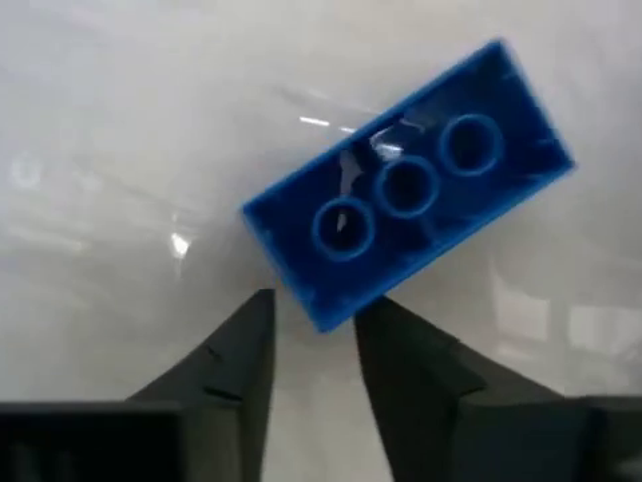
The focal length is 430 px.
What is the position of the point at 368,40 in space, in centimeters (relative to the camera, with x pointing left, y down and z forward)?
(-1.2, -5.0, 10.9)

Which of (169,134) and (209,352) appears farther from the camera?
(169,134)

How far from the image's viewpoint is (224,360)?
0.222ft

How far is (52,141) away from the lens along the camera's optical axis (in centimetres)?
10.6

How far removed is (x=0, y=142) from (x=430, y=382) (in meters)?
0.116

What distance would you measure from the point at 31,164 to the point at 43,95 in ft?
0.058

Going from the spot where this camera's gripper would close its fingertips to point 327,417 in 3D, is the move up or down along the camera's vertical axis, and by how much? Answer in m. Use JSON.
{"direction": "down", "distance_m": 0.030}

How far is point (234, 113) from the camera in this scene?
10.8 centimetres

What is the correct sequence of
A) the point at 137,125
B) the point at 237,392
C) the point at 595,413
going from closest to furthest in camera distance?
the point at 595,413 < the point at 237,392 < the point at 137,125

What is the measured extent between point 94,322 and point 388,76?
100 millimetres

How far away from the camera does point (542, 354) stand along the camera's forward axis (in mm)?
120

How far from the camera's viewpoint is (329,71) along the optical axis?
10.9cm

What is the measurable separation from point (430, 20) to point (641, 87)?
0.056 meters

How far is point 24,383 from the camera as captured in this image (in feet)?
0.366

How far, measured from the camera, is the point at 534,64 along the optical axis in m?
0.112

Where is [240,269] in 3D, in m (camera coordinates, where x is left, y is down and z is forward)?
(0.021, 0.007, 0.112)

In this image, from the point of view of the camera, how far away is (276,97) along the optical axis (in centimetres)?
10.8

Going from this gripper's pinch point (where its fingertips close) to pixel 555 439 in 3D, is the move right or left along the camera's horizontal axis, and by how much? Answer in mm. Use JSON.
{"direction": "right", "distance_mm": 21}

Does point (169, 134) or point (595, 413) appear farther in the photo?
point (169, 134)

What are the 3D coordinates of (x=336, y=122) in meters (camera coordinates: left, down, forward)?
(-0.004, -0.030, 0.110)

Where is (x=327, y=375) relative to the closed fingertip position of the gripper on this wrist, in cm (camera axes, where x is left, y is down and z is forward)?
(-0.1, 1.8, 0.7)

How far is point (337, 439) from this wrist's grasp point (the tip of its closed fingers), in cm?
3.8

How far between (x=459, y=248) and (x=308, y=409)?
58mm

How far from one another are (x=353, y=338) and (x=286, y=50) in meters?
0.076

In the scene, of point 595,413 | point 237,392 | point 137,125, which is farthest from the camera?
point 137,125

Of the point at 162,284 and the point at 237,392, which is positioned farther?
the point at 162,284

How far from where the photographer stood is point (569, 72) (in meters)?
0.113
